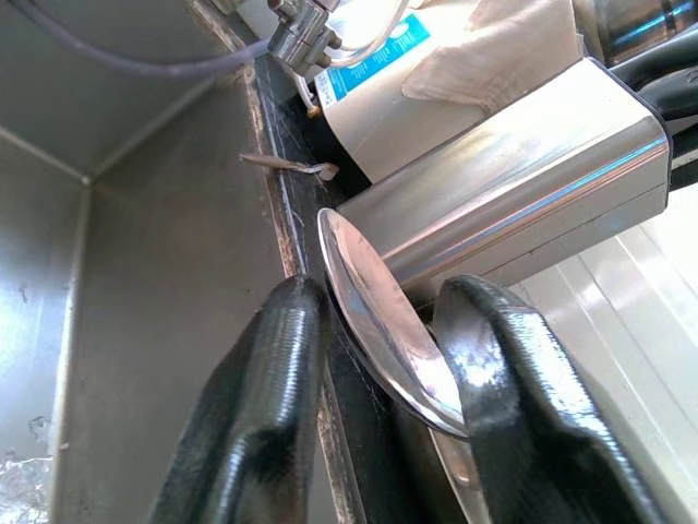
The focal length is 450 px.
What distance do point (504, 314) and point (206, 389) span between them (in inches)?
1.97

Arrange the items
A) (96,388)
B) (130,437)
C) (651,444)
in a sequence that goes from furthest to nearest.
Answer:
(651,444), (96,388), (130,437)

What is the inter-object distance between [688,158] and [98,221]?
0.513 metres

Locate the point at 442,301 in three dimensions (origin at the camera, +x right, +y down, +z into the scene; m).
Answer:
(0.022, 0.010, 0.103)

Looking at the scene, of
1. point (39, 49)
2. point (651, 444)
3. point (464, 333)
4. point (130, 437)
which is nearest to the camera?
point (464, 333)

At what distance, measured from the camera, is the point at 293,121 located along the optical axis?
0.421 meters

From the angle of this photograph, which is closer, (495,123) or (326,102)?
(495,123)

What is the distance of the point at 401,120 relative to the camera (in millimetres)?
397

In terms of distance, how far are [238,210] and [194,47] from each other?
0.181 meters

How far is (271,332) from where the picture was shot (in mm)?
72

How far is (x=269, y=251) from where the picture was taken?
287 millimetres

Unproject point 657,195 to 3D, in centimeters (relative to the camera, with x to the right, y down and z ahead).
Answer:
(22.3, -4.6, 31.3)

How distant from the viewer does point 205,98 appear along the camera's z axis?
0.404m

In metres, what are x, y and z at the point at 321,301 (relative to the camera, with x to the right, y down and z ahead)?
(-0.006, 0.009, 0.089)

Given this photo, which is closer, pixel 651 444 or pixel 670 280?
pixel 651 444

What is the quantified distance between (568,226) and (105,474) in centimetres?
36.6

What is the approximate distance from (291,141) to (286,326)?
13.19 inches

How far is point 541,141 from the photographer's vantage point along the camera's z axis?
30.1 centimetres

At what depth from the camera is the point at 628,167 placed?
0.946 ft

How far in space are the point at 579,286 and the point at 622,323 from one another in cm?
6.6

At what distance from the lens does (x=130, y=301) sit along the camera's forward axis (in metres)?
0.343

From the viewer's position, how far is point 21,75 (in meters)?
0.372

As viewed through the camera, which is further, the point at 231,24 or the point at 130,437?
the point at 231,24
